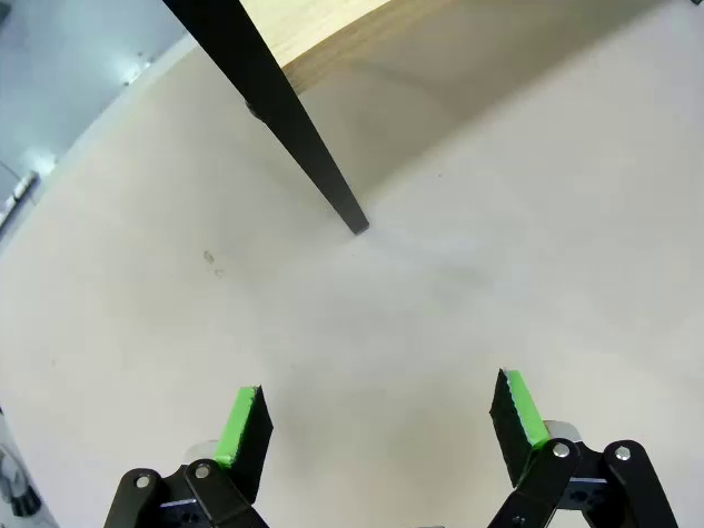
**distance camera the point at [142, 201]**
About 281 mm.

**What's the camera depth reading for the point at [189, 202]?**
About 274 mm.

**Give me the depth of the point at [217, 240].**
About 266 mm.

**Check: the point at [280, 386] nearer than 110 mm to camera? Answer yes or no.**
No.

